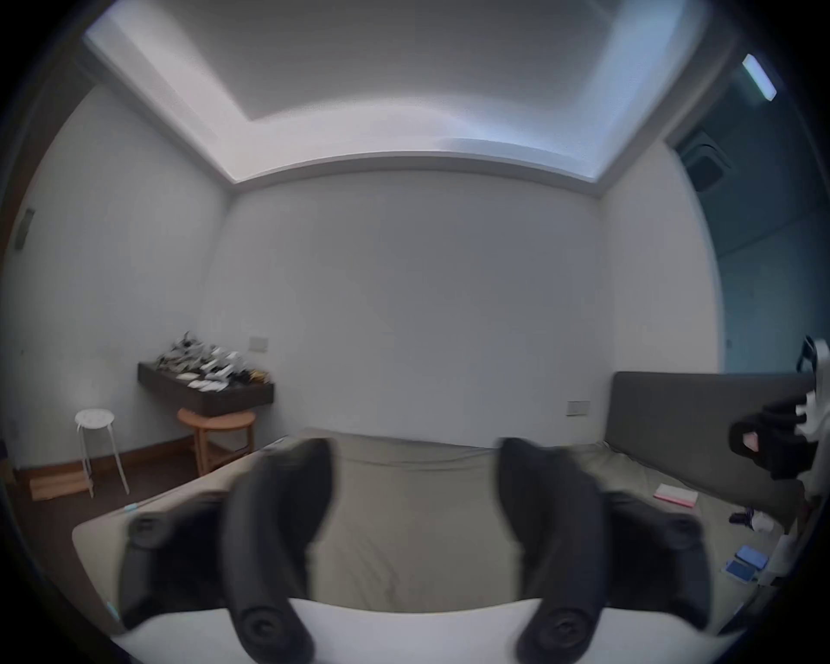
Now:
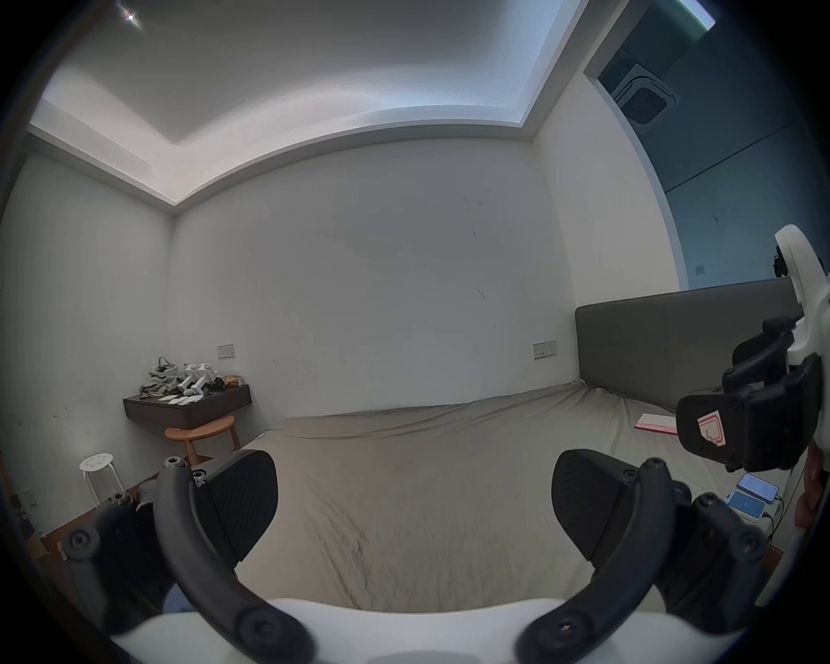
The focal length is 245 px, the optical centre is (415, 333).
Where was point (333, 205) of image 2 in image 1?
[400, 224]
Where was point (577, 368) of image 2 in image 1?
[603, 431]
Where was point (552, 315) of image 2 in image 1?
[591, 375]
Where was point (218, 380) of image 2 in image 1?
[245, 373]
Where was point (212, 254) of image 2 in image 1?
[264, 243]
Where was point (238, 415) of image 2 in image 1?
[259, 414]
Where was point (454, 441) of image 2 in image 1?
[483, 487]
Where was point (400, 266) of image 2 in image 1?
[457, 301]
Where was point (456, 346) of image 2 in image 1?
[496, 391]
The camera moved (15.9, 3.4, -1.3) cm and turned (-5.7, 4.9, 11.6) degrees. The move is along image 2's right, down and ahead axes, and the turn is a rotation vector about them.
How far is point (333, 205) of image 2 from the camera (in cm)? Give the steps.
Same point in image 1: (400, 224)
Lens distortion: too large to triangulate
Depth by eye ≈ 144.7 cm
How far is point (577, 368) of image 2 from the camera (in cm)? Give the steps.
Same point in image 1: (603, 431)
Lens distortion: too large to triangulate
Depth by eye ≈ 145.4 cm
